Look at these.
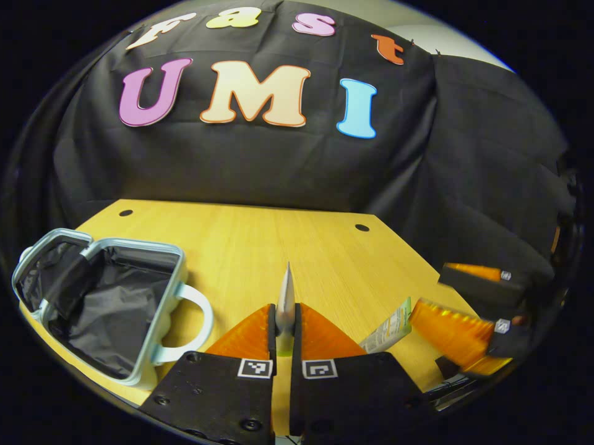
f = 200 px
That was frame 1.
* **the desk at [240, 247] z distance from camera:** 47.6cm
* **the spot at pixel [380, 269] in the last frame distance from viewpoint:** 48.4cm
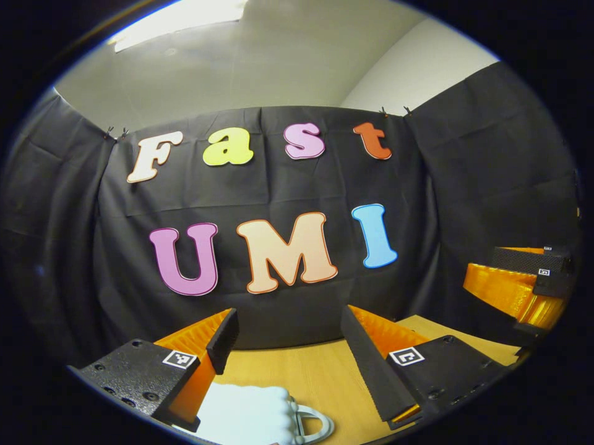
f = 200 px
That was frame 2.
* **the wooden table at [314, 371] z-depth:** 51.3cm
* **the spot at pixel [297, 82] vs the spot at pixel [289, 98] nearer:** the spot at pixel [297, 82]
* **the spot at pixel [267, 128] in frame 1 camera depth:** 58.1cm
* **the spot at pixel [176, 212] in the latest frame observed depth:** 66.4cm
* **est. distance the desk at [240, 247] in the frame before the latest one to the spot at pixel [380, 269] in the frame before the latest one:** 37.2cm
